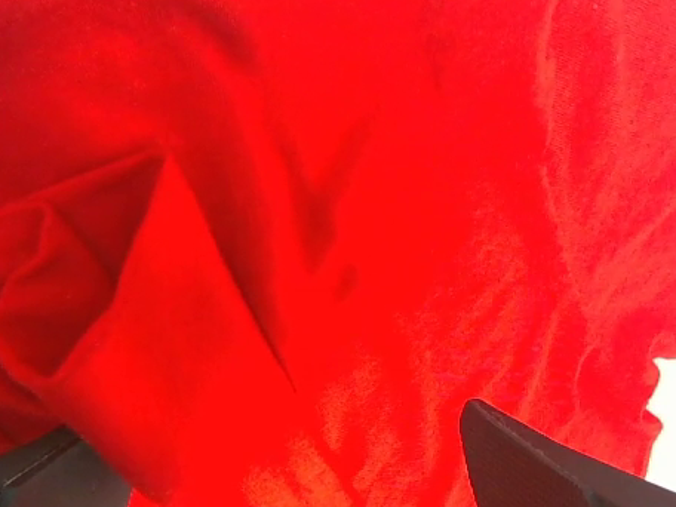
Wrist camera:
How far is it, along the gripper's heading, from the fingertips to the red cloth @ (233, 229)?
0.023 m.
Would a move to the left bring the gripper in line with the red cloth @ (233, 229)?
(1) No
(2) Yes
2
